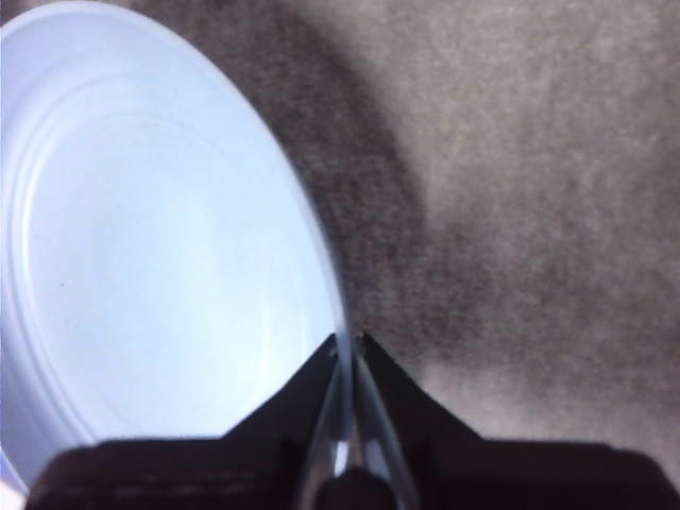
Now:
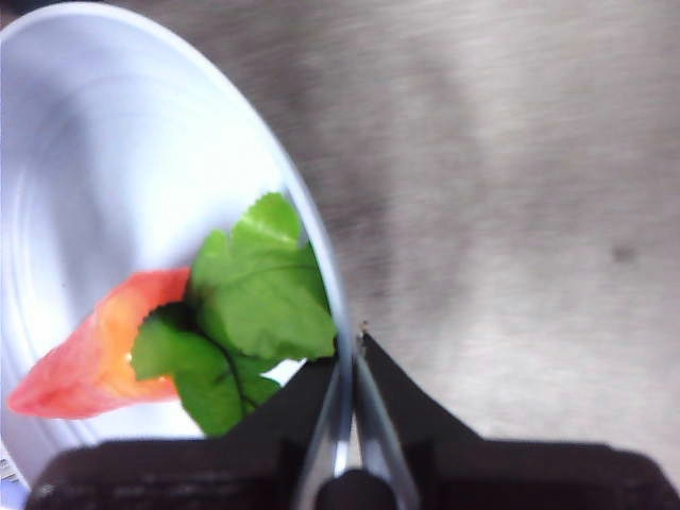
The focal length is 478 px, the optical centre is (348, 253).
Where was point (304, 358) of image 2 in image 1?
moved
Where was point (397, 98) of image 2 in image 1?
[502, 60]
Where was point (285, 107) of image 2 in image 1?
[328, 63]
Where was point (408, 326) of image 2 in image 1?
[478, 401]
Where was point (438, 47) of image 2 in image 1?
out of view
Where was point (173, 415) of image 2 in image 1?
hidden
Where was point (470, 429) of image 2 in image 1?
on the gripper
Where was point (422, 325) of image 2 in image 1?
[499, 404]
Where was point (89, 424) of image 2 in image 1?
hidden
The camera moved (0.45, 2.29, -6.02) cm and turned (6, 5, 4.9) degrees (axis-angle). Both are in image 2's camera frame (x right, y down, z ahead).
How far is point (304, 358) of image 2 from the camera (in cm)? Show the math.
Match in image 1: it moved, so can't triangulate
Depth ≈ 11.2 cm
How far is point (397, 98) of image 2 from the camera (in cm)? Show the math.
Match in image 1: (502, 60)
Lens distortion: small
Without the rotation = (502, 60) rotated by (-6, -5, -4.9) degrees = (439, 110)
Disparity in x = 439 - 397 = 42 px
Pixels from centre = 439 - 348 = 91 px
Depth = (focal length * move right - pixels from centre * move ahead) / disparity = (478 * 0.45 - 91 * (-6.02)) / 42 = (215.1 - (-547.82)) / 42 = 762.92 / 42 = 18.2 cm
